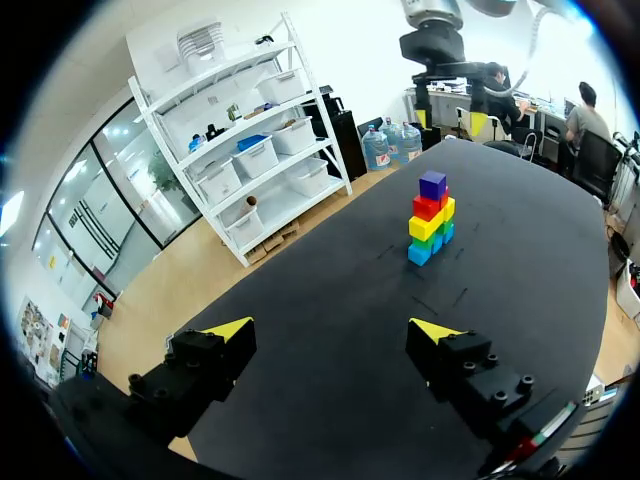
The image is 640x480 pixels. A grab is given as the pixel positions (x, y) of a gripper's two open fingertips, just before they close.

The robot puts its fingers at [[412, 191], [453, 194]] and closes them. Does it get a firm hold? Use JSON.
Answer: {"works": true}

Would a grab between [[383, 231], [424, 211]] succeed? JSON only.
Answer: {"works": false, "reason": "finger_hits_object"}

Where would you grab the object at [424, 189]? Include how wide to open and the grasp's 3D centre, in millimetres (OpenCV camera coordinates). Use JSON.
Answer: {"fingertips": [[411, 197], [455, 190]], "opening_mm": 73, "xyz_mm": [157, -76, 283]}

